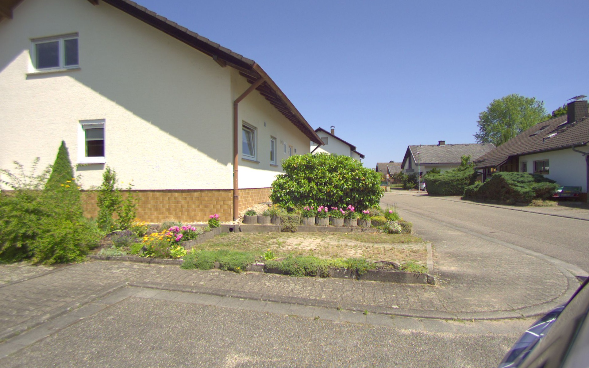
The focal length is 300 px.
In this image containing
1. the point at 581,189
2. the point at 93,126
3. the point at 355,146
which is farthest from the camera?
the point at 355,146

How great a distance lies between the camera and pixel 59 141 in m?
9.55

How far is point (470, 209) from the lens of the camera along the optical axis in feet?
50.1

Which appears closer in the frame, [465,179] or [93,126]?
[93,126]

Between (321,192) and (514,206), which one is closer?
(321,192)

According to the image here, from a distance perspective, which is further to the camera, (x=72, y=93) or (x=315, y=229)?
(x=72, y=93)

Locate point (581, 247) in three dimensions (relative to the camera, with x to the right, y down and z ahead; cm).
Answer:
(653, 144, 684)

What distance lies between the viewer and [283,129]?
14.2 metres

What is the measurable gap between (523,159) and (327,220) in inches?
936

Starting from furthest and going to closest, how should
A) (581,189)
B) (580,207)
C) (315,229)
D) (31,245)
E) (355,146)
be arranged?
1. (355,146)
2. (581,189)
3. (580,207)
4. (315,229)
5. (31,245)

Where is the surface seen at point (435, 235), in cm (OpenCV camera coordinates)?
(388, 142, 814)

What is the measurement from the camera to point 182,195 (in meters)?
8.65

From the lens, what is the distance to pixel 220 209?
841 centimetres

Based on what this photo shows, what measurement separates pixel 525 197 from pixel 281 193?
16.7 m

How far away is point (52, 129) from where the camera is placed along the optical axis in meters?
9.62

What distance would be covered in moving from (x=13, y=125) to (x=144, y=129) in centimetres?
489

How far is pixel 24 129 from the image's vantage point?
9.88 metres

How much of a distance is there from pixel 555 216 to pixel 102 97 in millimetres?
17361

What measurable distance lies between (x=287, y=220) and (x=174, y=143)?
12.7 feet

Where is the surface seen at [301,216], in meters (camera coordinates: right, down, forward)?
(0.28, 0.93, 8.14)

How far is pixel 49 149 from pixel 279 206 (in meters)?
7.59

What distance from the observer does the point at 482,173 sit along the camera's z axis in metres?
33.4

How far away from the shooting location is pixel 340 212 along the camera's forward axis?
27.6ft
